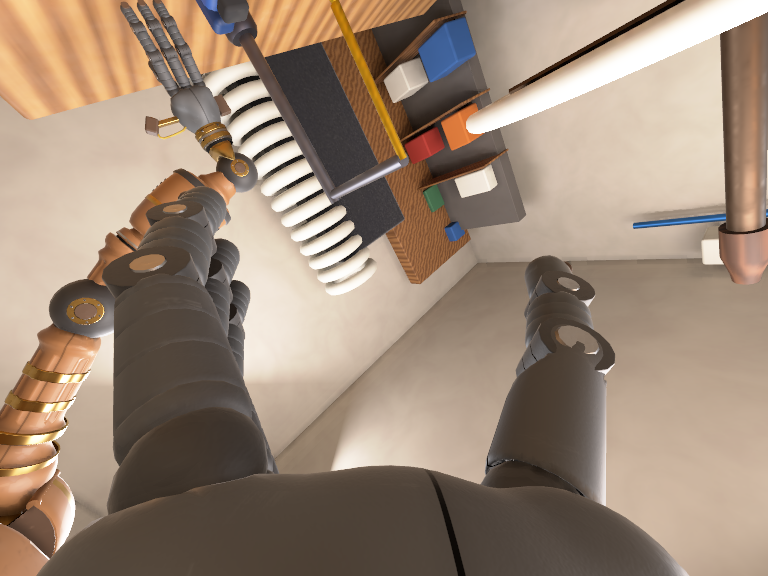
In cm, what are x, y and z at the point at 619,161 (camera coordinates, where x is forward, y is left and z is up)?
(196.5, -160.0, 86.0)

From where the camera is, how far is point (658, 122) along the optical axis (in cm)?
172.8

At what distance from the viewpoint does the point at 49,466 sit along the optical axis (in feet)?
1.49

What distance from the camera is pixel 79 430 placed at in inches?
64.76

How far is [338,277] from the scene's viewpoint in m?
2.01

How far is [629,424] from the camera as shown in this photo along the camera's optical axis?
4.401 ft

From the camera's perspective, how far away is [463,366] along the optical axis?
214.8 cm

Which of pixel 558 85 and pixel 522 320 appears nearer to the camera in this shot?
pixel 558 85

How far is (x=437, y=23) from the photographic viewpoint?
5.803 feet

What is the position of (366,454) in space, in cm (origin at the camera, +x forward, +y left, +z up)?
(189.1, 11.4, -108.9)

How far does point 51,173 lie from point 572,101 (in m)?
3.13

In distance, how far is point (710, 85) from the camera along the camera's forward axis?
1.51 meters

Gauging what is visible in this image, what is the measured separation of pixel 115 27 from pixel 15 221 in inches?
63.50

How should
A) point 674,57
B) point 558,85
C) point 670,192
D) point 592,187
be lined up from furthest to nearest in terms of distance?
point 592,187 → point 670,192 → point 674,57 → point 558,85

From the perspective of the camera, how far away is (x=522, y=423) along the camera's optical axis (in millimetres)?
68

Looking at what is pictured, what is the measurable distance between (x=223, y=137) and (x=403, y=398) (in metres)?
2.01

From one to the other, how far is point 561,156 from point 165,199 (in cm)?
256.3

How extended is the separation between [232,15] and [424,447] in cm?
196.5

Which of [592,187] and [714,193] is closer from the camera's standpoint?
[714,193]

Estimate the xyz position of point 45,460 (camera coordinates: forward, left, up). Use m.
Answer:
(0.445, 0.521, -0.266)

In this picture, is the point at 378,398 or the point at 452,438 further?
the point at 378,398

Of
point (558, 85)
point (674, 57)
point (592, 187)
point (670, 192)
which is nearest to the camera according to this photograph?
point (558, 85)

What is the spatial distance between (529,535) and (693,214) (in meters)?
2.73
